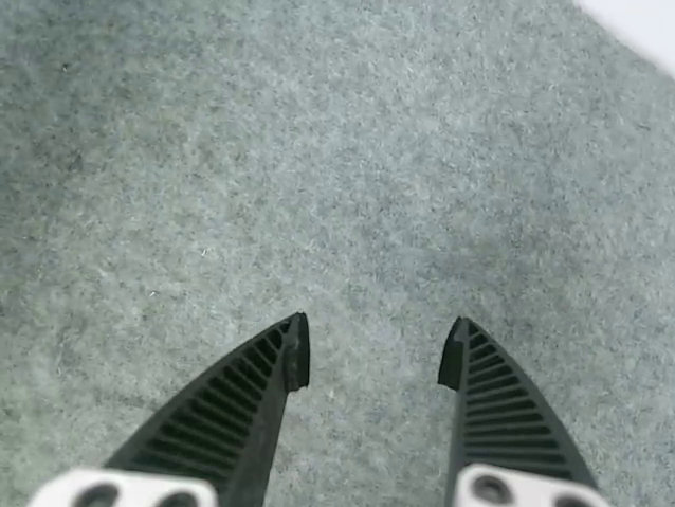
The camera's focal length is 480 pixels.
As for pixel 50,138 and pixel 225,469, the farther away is pixel 50,138.
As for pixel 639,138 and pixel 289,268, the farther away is pixel 639,138.
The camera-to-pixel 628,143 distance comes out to 322mm.
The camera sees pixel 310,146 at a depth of 283mm.
